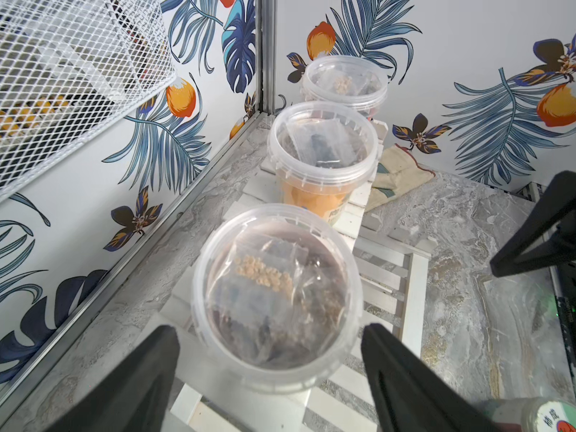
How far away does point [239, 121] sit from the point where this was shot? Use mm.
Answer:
about 703 millimetres
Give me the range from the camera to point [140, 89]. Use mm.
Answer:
about 227 millimetres
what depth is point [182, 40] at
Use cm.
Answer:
about 40.9 centimetres
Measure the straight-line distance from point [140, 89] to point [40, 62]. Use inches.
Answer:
about 3.0 inches
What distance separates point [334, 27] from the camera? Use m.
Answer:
about 0.570 metres
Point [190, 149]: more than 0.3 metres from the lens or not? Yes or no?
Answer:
yes
